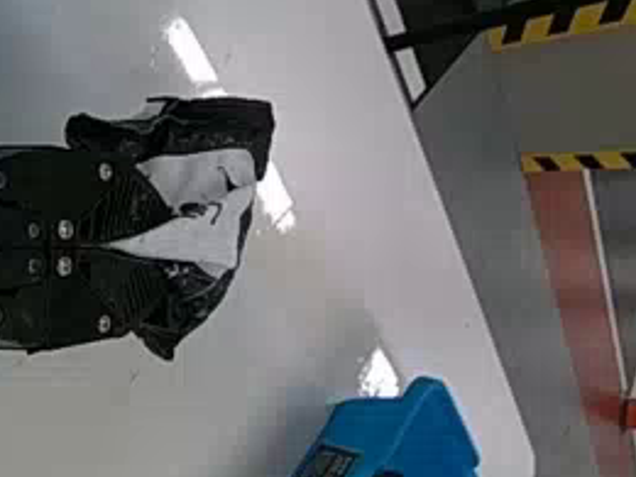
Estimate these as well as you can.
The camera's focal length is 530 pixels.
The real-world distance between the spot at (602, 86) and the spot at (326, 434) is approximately 218 cm.
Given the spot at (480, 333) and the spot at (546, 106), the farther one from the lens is the spot at (546, 106).
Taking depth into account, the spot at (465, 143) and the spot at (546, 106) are 46 cm apart.
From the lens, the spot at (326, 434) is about 36 cm away.
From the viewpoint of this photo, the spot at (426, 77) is 187 cm away.
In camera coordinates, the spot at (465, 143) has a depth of 209 cm.
